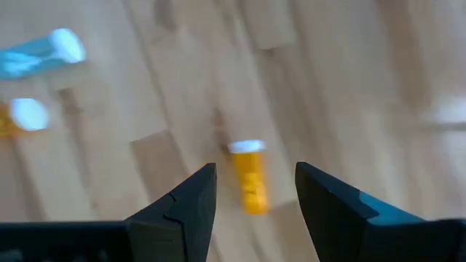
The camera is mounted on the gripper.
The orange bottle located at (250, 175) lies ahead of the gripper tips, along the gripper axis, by 8.9 cm.
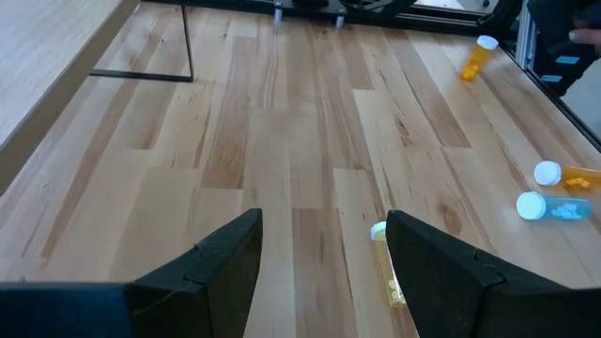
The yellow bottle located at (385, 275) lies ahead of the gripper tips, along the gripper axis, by 10.4 cm.
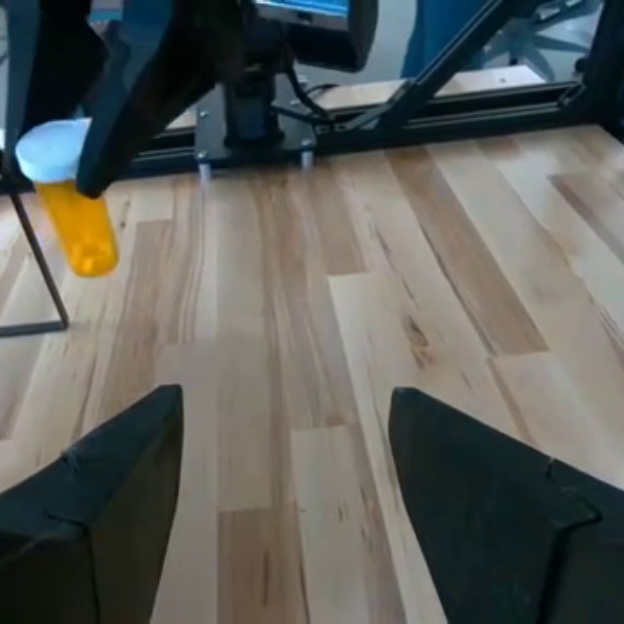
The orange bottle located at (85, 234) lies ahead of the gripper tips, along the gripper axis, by 10.8 cm.
